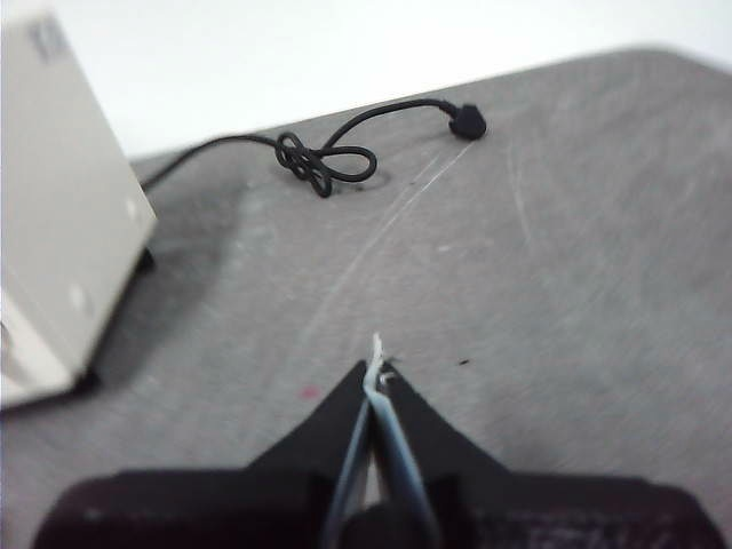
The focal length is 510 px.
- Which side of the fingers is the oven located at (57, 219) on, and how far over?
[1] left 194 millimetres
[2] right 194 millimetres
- [1]
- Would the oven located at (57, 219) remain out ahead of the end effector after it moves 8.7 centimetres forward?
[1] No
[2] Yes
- [2]
